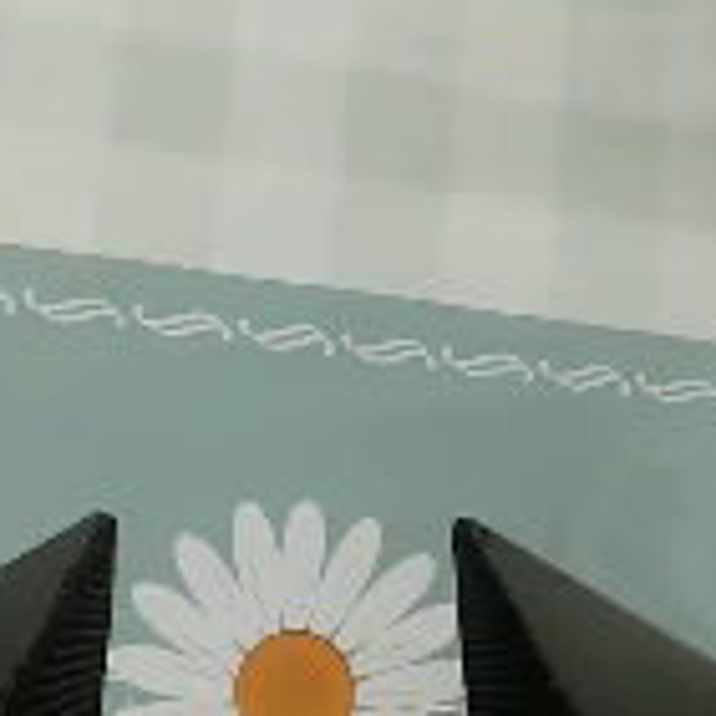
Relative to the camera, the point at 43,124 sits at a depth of 39.6 cm.
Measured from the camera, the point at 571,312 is 42.3 cm away.
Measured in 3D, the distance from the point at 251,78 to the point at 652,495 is 19.6 cm.
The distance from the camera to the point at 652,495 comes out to 41.7 cm.
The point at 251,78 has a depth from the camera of 41.4 cm.
